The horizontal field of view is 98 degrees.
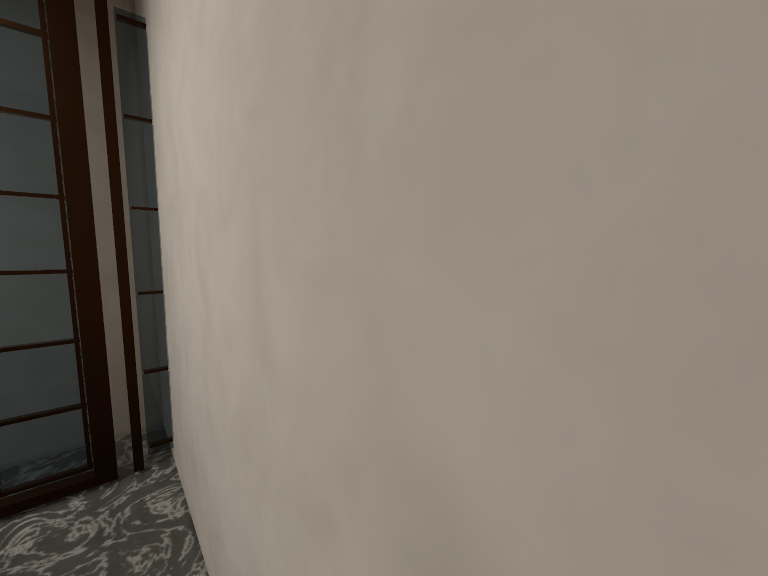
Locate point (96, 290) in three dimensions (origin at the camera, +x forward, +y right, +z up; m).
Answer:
(2.127, -1.838, -0.016)

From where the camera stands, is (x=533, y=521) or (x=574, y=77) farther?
(x=533, y=521)

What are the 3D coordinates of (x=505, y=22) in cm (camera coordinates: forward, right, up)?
(30.0, 10.9, 23.9)

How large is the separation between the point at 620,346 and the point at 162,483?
302.1 centimetres

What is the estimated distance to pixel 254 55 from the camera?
76.2cm

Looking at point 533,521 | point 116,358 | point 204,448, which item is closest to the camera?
point 533,521

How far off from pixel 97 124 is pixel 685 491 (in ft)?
11.644

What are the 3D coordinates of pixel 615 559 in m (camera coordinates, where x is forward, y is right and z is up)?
(0.261, 0.182, -0.213)

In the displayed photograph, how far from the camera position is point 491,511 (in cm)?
34.7

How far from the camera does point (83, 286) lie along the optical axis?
2.085 meters

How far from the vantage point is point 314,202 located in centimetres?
59.3

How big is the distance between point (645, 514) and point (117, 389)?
359.0cm

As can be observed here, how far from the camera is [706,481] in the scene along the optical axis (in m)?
0.217

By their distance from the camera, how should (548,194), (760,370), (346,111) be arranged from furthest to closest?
1. (346,111)
2. (548,194)
3. (760,370)

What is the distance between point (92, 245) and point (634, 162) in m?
2.735

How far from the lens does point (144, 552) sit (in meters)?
1.831

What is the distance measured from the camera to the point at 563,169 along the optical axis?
271 mm

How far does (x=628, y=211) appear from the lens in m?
0.239

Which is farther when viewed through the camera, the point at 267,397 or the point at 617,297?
the point at 267,397

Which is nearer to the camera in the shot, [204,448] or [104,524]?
[204,448]

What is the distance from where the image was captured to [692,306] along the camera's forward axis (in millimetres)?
216

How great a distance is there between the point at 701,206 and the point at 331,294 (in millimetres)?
466

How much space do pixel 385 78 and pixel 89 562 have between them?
2.688 m
